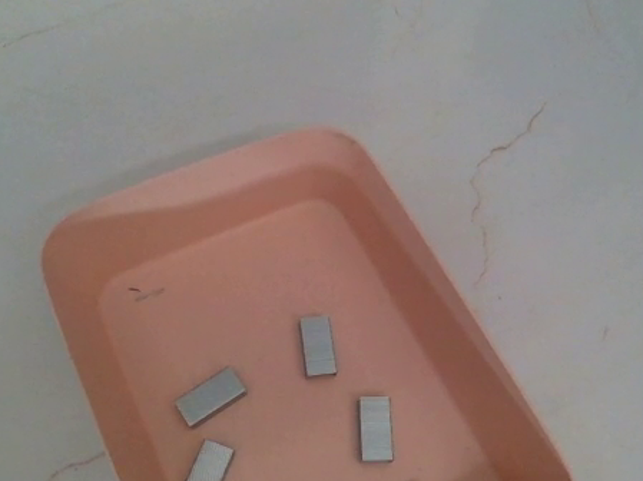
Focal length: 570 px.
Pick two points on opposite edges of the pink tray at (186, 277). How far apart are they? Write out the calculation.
Real size ≈ 13.2 cm
Edge pixels: (121, 478), (481, 334)
Size in the image = √((481 - 121)² + (478 - 334)²) = 388 px
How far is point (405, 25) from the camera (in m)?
0.315
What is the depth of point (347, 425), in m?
0.227
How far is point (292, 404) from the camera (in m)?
0.228
